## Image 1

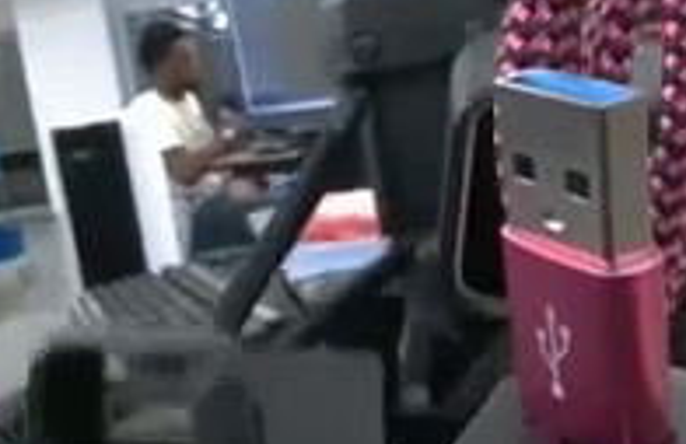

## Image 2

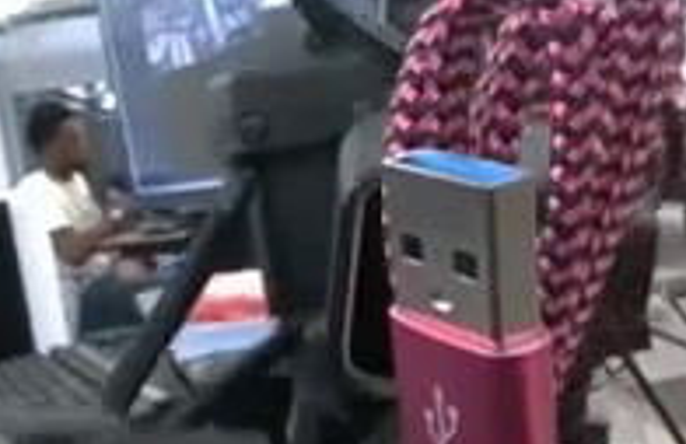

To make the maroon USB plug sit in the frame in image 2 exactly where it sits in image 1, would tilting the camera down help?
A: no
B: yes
B
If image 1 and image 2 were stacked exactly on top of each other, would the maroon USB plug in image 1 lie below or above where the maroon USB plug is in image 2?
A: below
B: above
B
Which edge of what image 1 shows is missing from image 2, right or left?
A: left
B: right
A
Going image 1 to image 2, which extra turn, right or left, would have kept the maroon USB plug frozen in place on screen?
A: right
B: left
B
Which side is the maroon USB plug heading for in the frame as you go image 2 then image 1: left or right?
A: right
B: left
A
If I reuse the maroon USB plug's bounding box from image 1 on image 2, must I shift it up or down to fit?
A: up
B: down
B
